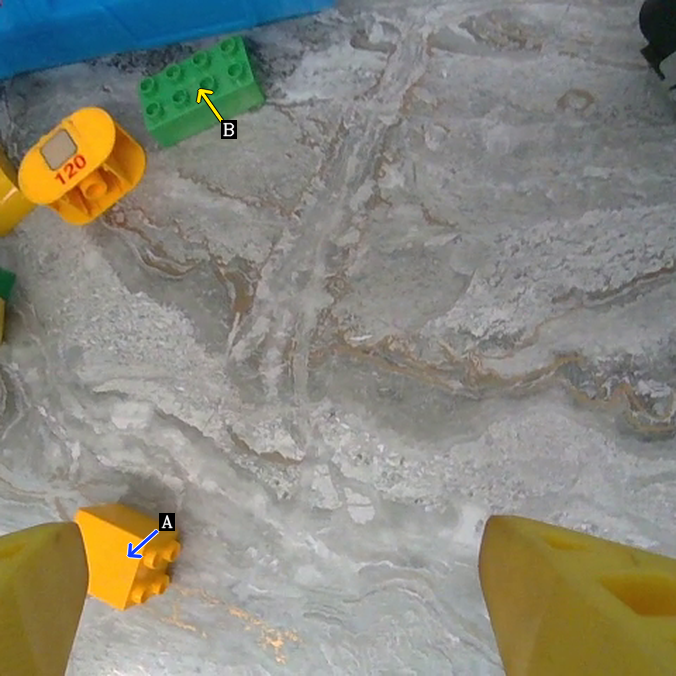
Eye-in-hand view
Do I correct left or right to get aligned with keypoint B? Going by the photo, left.
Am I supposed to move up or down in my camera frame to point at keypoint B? Up, in the image.
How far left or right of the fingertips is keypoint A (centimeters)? Probably 6.5 centimetres to the left.
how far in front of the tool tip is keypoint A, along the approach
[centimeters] Estimated 10.6 centimetres.
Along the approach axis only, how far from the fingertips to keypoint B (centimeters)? 24.3 centimetres more.
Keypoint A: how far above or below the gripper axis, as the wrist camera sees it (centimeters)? Jog 11.5 centimetres down.
